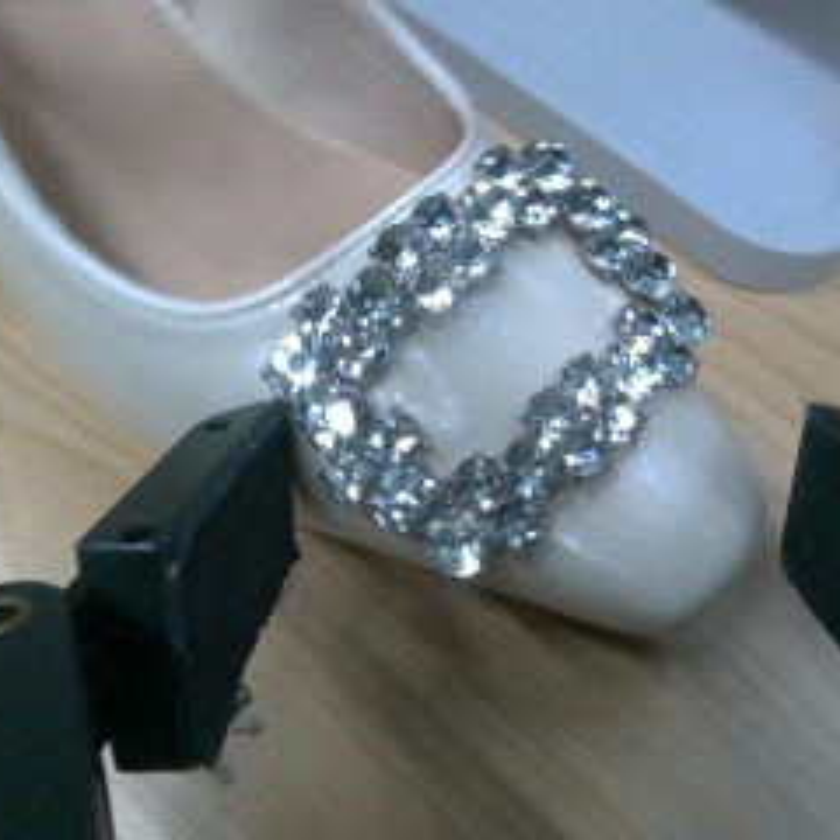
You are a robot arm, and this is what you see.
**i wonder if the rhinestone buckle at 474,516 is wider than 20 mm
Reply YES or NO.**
YES

